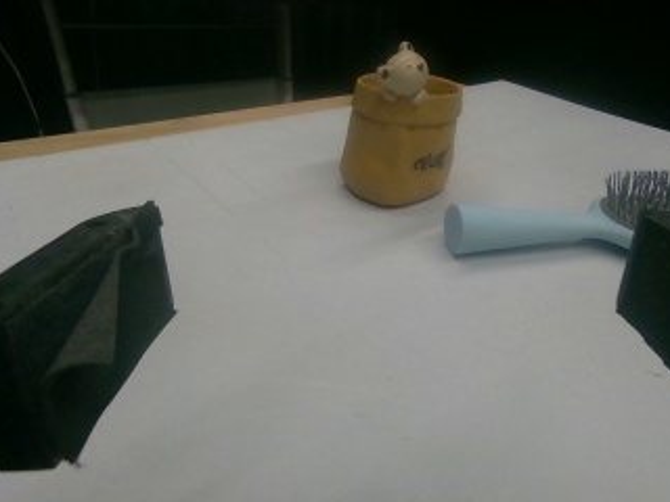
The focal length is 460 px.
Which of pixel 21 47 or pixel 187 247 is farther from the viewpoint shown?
pixel 21 47

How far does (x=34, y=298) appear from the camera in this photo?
0.198 ft

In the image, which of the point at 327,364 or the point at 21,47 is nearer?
the point at 327,364

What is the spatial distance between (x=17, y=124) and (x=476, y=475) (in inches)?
66.84

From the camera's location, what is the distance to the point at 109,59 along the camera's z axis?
5.014 feet

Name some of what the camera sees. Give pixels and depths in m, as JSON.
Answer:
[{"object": "light blue hairbrush", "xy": [526, 224], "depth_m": 0.272}, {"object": "tan soft pouch", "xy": [400, 147], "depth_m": 0.298}]

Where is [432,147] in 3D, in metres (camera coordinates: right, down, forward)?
(0.067, -0.071, 0.306)

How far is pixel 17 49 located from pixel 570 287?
1.64 m

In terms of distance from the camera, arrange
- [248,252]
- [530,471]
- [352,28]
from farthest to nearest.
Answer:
[352,28]
[248,252]
[530,471]

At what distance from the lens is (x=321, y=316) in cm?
22.5

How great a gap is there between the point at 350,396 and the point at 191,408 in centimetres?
6.2

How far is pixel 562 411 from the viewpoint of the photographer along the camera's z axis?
0.18 meters

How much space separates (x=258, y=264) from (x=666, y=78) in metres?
0.68

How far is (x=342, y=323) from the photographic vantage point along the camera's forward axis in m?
0.22

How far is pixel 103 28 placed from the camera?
1.49 metres

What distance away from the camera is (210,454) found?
0.534ft

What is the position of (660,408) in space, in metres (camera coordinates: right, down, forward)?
(0.139, 0.068, 0.182)

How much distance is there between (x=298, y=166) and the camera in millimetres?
378
